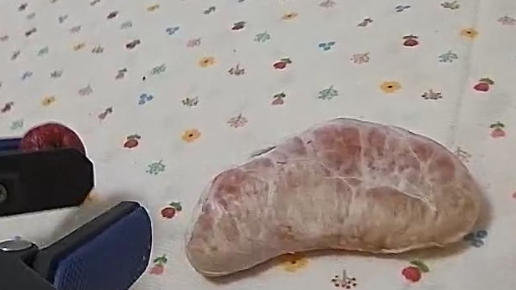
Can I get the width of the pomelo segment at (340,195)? About 4.0 centimetres.
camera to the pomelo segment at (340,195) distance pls About 18.3 centimetres.
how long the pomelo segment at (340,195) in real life About 8.4 centimetres.
